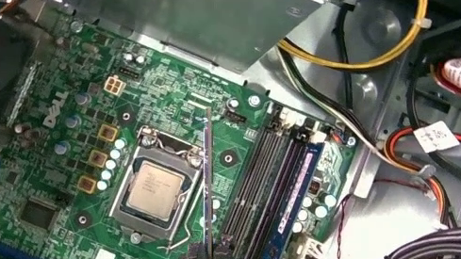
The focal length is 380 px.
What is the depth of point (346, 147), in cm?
25.8
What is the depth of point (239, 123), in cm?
25.5
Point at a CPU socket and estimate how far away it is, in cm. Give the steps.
Pixel: (161, 178)
Endpoints: (140, 233), (175, 137)
Apparent size = √((175 - 140)² + (233 - 137)²) = 102 px
True size ≈ 6.7 cm
Depth = focal length · true size / apparent size = 380 · 6.7 / 102 = 25.0 cm
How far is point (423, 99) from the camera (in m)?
0.267
